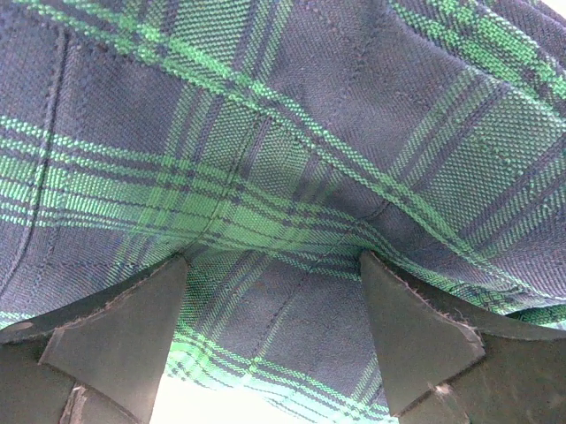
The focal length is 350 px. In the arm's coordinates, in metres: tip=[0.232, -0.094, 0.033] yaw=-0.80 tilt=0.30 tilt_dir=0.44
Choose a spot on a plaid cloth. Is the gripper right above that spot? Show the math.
Plaid cloth: pixel (268, 140)
Going straight down, the gripper lands at: (271, 258)
Error right in the image ≈ 0.001 m
Error up in the image ≈ 0.057 m
Image right, in the arm's axes = (cos(yaw), sin(yaw)) = (cos(-0.80), sin(-0.80)) = (0.697, -0.717)
Image up, in the arm's axes = (-sin(yaw), cos(yaw)) = (0.717, 0.697)
Move = error right × image right + error up × image up = 0.001 × (0.697, -0.717) + 0.057 × (0.717, 0.697) = (0.042, 0.039) m
Goal = tip + move = (0.232, -0.094) + (0.042, 0.039) = (0.274, -0.055) m
Length of the move = √(0.042² + 0.039²) = 0.057 m
Lined up (within 0.02 m)? 0.057 ≥ 0.02, so no
